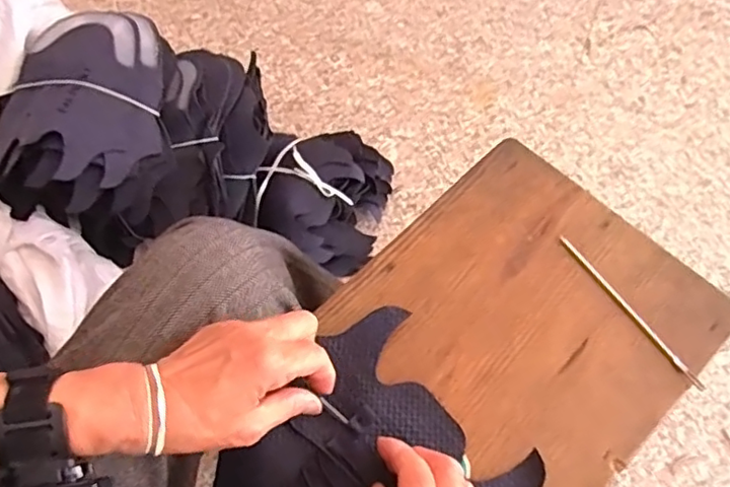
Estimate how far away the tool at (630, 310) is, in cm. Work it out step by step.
Opposite edges: (559, 237), (701, 389)
Real size across the line of sight ≈ 15.7 cm
Size in pixels = √((701 − 559)² + (389 − 237)²) = 208 px
Focal length ≈ 610 px
Depth = focal length × real size / size in pixels = 610 × 15.7 / 208 = 46.0 cm
